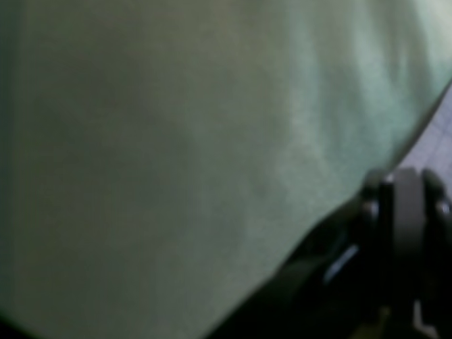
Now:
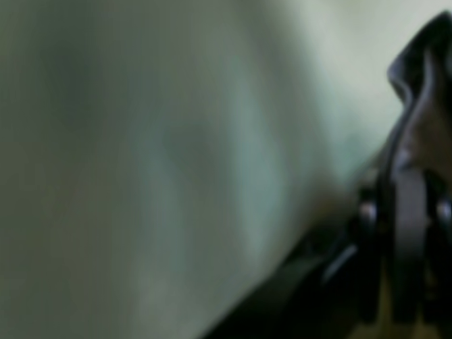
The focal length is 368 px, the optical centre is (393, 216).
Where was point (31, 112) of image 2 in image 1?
out of view
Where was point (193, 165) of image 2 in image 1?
[332, 42]
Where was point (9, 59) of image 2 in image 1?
out of view
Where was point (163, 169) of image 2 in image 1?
[312, 41]
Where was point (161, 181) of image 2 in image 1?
[311, 49]
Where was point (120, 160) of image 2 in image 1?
[285, 30]
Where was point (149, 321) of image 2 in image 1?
[298, 139]
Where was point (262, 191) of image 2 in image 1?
[376, 67]
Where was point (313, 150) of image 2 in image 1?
[412, 45]
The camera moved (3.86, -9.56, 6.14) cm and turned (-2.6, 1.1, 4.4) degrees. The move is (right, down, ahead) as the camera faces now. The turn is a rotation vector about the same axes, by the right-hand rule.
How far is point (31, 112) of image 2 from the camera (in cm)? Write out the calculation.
Same point in image 1: out of view, so can't triangulate
Depth ≈ 15.1 cm
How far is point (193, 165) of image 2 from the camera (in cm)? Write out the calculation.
Same point in image 1: (332, 42)
Lens distortion: small
Without the rotation = (332, 42) rotated by (2.6, -1.1, -4.4) degrees = (309, 26)
Disparity in y = 26 - 165 = -139 px
Pixels from centre = 26 - 216 = -190 px
Depth = (focal length * move down - pixels from centre * move ahead) / disparity = (368 * (-9.56) - (-190) * 6.14) / (-139) = (-3518.08 - (-1166.6)) / (-139) = -2351.48 / (-139) = 16.9 cm
